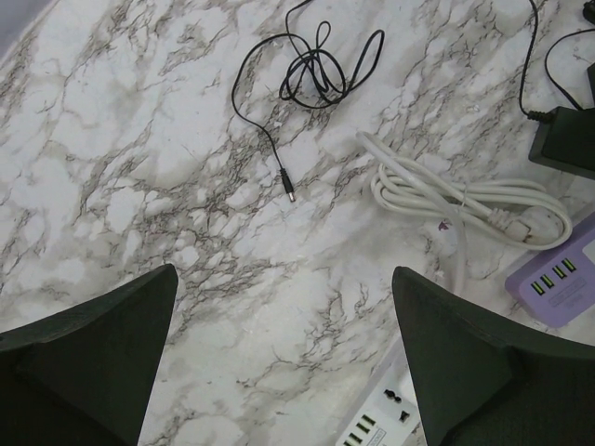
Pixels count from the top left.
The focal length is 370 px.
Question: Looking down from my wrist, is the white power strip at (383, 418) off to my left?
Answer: no

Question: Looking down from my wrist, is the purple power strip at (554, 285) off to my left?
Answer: no

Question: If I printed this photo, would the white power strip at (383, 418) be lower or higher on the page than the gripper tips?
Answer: The white power strip at (383, 418) is lower in the photo.

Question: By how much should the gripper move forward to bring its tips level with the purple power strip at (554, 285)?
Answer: It's 3.1 inches.

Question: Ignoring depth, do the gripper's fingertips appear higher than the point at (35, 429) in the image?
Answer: Yes.

